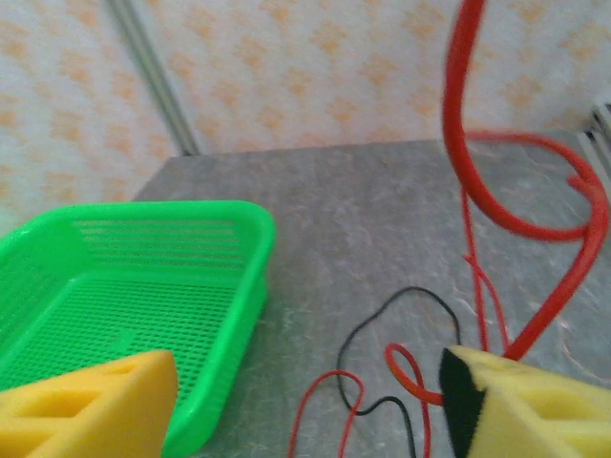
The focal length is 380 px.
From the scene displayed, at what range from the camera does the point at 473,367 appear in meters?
0.077

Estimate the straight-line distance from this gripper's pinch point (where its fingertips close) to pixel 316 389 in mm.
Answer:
264

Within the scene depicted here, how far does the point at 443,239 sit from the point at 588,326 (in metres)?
0.156

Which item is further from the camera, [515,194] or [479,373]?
[515,194]

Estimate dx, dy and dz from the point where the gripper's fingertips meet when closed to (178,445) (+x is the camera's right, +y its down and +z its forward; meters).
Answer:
(-0.093, 0.127, 0.186)

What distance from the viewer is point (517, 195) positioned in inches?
18.01

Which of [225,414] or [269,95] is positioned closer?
[225,414]

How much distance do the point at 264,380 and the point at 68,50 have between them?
0.559 meters

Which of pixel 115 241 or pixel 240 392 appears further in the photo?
pixel 115 241

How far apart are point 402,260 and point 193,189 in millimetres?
391

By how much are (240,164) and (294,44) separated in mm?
221

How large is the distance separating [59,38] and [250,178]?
1.129ft

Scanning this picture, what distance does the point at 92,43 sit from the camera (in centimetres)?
59.7

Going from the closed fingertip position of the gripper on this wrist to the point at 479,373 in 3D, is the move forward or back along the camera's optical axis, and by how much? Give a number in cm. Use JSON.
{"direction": "back", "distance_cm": 1.9}

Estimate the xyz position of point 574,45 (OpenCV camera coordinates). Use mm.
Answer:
(380, -257, 517)

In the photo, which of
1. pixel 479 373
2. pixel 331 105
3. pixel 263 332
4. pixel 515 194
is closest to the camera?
pixel 479 373

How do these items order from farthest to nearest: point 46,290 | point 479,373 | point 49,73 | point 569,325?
point 49,73 > point 46,290 > point 569,325 > point 479,373

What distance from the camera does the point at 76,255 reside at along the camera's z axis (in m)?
0.514

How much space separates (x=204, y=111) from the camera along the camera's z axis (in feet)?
2.453

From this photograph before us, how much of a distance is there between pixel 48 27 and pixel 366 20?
0.461 m

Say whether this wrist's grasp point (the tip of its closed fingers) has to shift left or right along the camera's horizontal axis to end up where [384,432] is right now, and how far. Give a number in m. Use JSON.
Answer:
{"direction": "right", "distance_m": 0.065}

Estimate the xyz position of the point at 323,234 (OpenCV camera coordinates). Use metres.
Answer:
(0.029, 0.006, 0.487)

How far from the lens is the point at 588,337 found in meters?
0.313

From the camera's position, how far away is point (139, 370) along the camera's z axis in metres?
0.079

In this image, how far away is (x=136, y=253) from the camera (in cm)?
48.8

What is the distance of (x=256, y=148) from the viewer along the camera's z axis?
0.778 m

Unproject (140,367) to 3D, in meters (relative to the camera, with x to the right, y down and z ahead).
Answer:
(-0.034, 0.030, 0.080)
